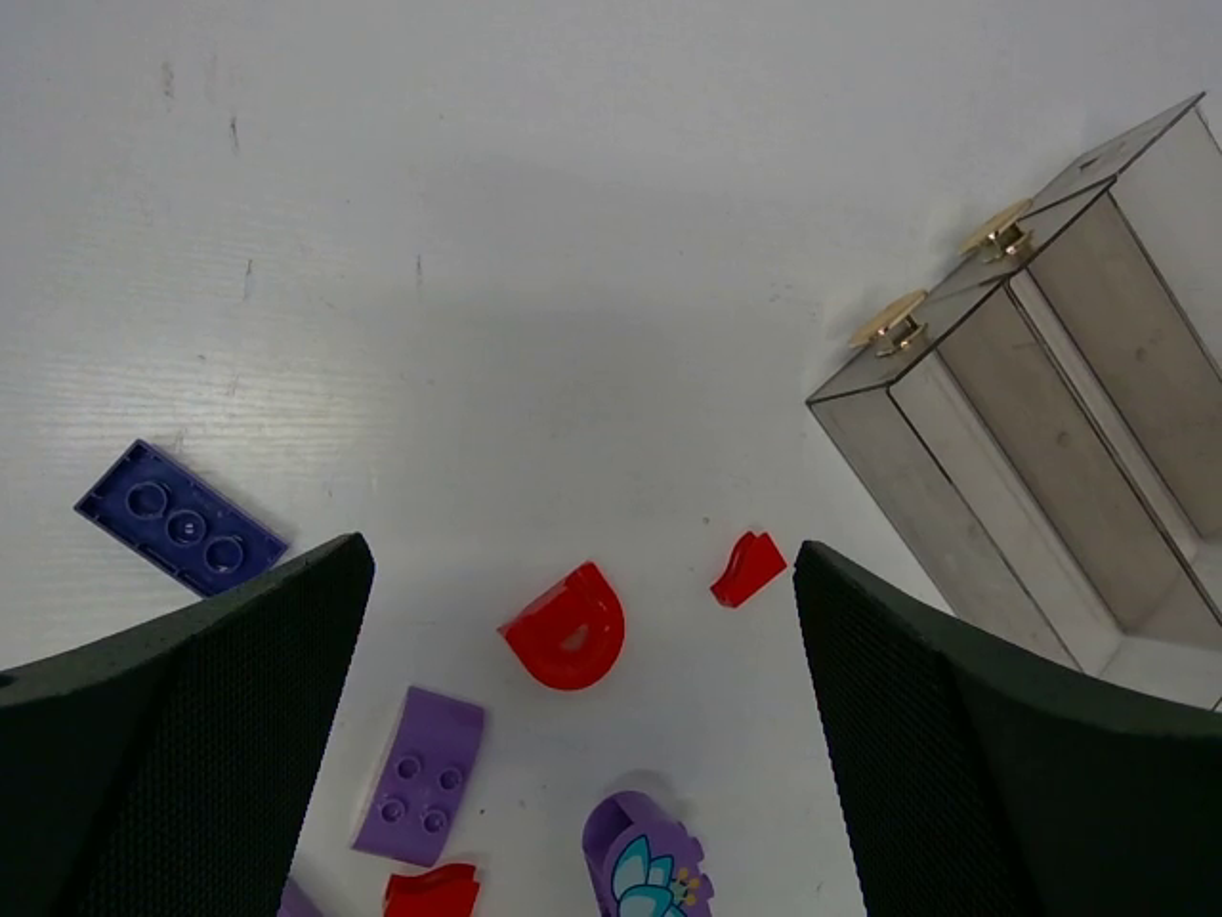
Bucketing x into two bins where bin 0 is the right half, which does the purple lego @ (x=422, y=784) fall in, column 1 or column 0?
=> Column 1.
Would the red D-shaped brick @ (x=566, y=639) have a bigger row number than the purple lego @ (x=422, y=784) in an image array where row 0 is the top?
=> No.
